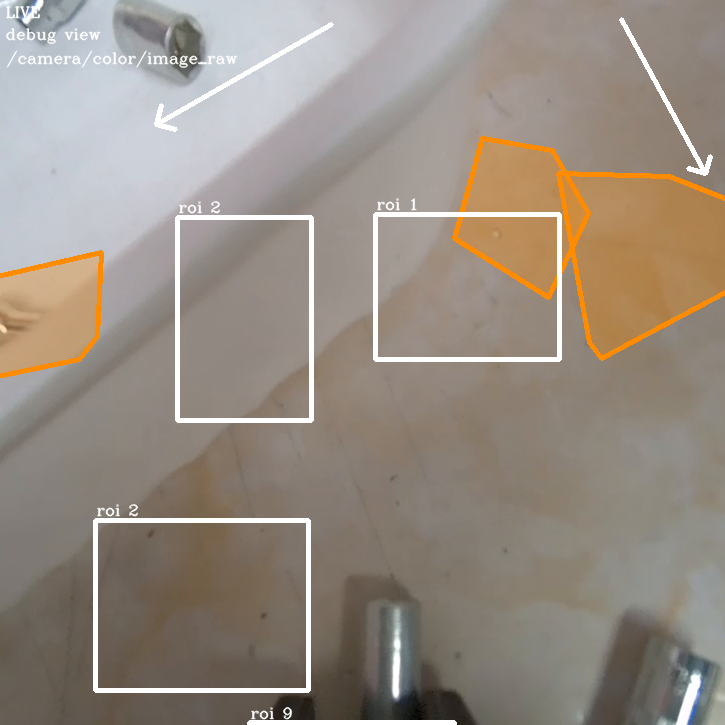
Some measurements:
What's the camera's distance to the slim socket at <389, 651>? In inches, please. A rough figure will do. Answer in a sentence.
Seen from the camera, the slim socket at <389, 651> lies at a depth of 4 inches.
